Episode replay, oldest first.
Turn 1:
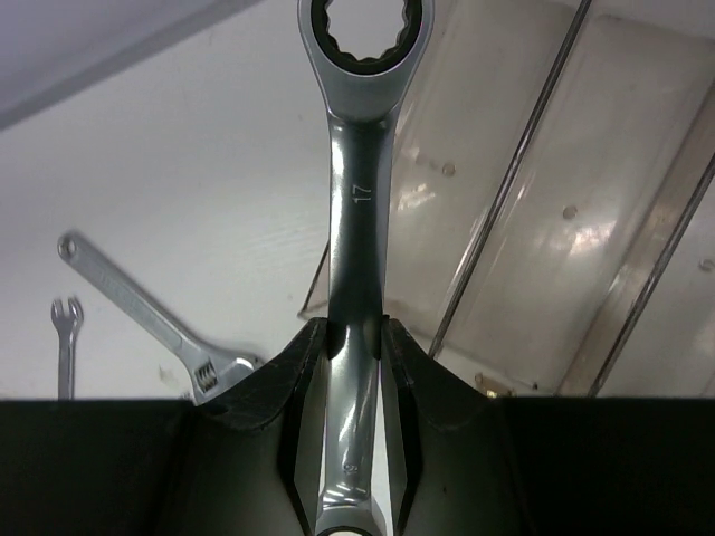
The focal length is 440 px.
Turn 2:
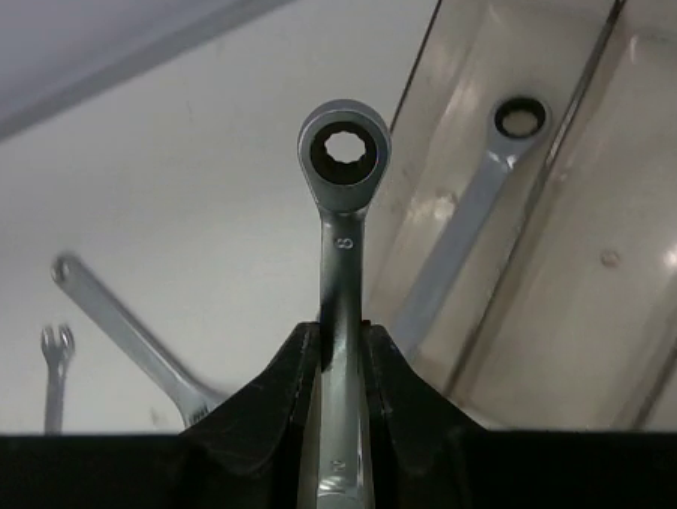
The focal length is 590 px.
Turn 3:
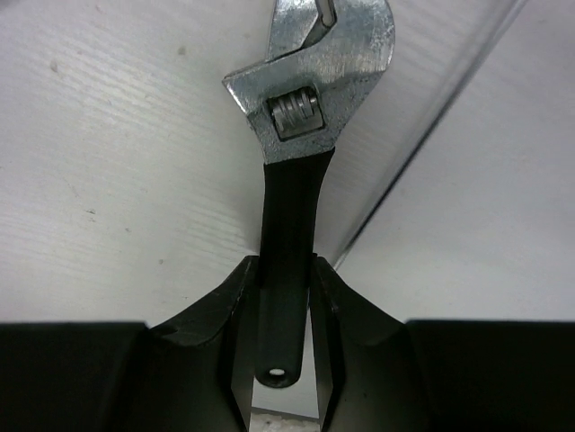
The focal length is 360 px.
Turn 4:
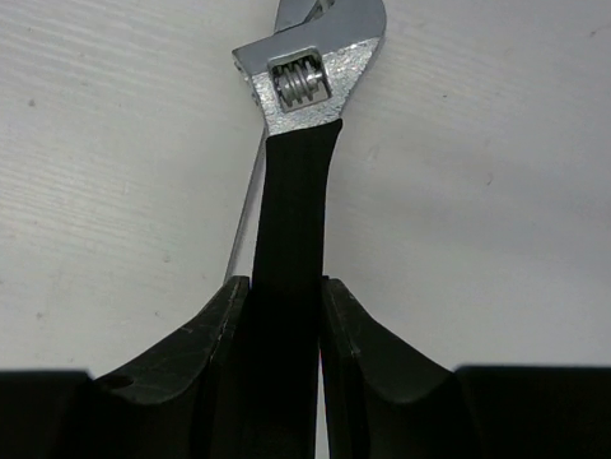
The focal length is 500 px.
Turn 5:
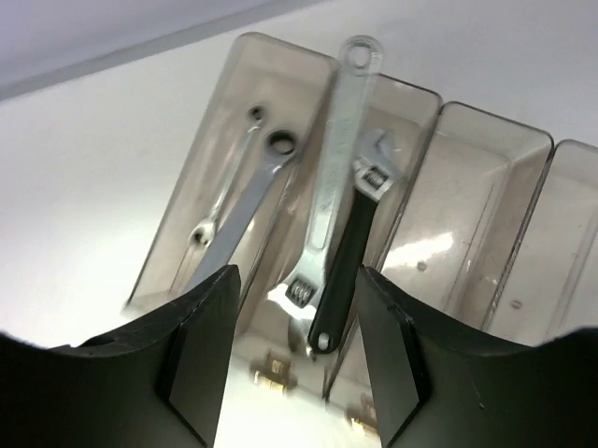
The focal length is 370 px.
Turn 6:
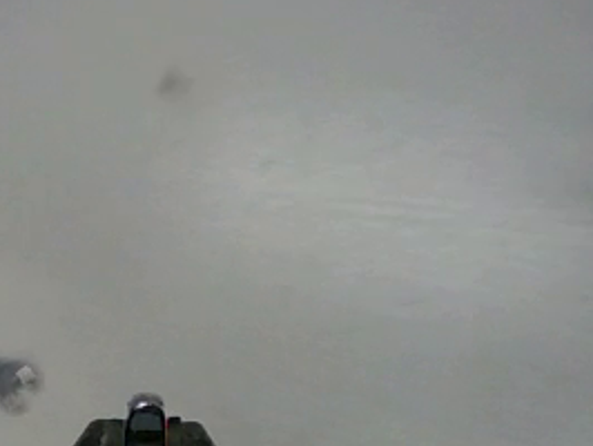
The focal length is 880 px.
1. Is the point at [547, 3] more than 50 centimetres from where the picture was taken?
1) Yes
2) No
2
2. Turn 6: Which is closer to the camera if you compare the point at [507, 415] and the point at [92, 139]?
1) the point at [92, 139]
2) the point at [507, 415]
2
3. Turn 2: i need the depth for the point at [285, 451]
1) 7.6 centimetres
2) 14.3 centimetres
1
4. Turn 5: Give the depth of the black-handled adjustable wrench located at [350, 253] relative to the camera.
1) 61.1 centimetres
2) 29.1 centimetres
2
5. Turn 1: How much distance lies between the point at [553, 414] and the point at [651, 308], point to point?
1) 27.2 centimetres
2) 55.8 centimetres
1
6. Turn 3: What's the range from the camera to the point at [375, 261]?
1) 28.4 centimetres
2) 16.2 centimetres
2
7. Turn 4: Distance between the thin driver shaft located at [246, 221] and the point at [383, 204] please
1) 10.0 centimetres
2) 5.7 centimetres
2
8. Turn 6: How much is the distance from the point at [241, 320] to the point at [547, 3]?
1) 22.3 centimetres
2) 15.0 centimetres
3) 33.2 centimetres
2
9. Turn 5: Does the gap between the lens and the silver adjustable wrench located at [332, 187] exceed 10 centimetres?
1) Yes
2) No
1
